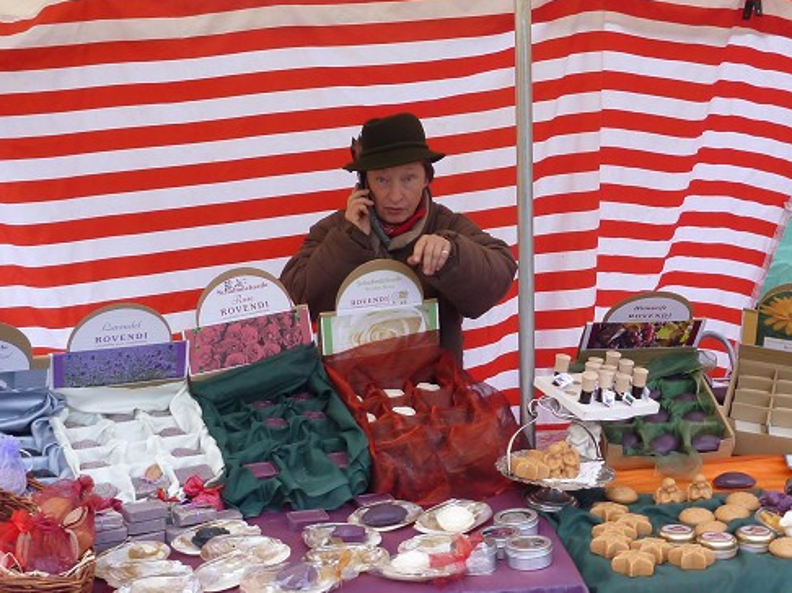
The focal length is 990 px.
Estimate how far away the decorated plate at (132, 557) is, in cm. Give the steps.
Edge pixels: (97, 566), (168, 545)
True size ≈ 15.4 cm
Size in the image = √((168 − 97)² + (566 − 545)²) = 74 px
Depth = focal length × true size ÷ size in the image = 990 × 15.4 ÷ 74 = 206.0 cm
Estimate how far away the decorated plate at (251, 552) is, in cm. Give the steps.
Edge pixels: (204, 545), (291, 552)
True size ≈ 18.5 cm
Size in the image = √((291 − 204)² + (552 − 545)²) = 87 px
Depth = focal length × true size ÷ size in the image = 990 × 18.5 ÷ 87 = 210.5 cm
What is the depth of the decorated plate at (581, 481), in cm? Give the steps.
Edge pixels: (498, 471), (614, 477)
True size ≈ 26.9 cm
Size in the image = √((614 − 498)² + (477 − 471)²) = 116 px
Depth = focal length × true size ÷ size in the image = 990 × 26.9 ÷ 116 = 229.6 cm
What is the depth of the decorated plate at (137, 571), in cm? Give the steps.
Edge pixels: (97, 577), (192, 569)
True size ≈ 19.0 cm
Size in the image = √((192 − 97)² + (577 − 569)²) = 95 px
Depth = focal length × true size ÷ size in the image = 990 × 19.0 ÷ 95 = 198.0 cm
